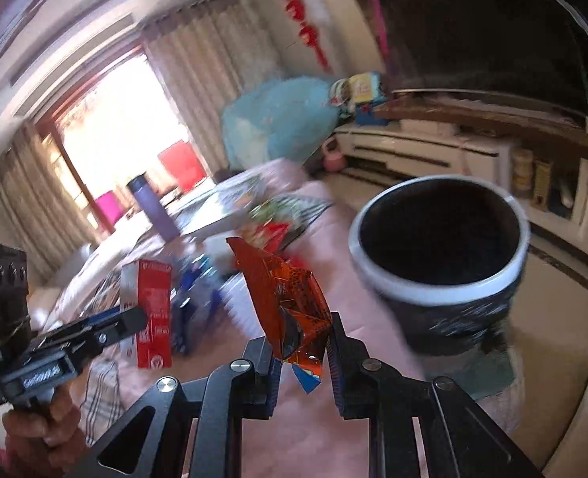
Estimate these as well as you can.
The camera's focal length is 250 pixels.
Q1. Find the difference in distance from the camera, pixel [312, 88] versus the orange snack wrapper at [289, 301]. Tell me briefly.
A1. It's 140.5 cm deeper.

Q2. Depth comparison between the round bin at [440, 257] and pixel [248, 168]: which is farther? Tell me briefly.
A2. It's pixel [248, 168].

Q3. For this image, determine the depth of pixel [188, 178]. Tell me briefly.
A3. Around 316.4 cm.

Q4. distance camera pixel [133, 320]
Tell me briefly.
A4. Around 15.7 cm.

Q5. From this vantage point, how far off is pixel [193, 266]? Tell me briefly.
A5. 34.3 cm.

